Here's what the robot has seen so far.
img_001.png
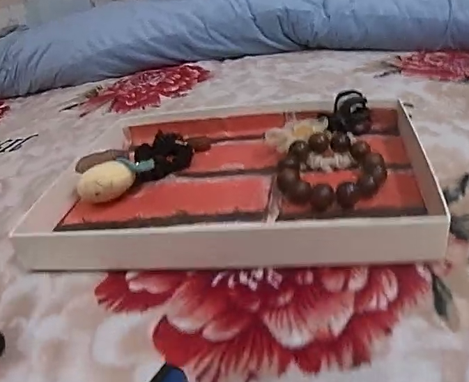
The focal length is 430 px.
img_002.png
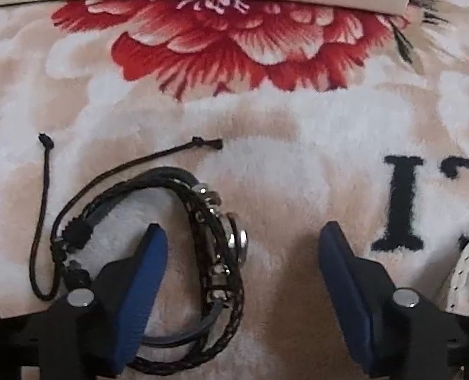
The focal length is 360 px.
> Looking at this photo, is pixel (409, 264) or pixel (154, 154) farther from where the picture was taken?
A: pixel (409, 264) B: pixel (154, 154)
B: pixel (154, 154)
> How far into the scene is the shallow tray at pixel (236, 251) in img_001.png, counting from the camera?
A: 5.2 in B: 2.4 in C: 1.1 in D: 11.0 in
D: 11.0 in
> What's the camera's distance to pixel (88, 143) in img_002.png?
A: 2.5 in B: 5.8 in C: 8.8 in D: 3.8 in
B: 5.8 in
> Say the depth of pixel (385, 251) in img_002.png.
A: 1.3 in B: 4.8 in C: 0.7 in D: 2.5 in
B: 4.8 in
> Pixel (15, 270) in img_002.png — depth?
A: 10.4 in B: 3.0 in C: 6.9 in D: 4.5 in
D: 4.5 in
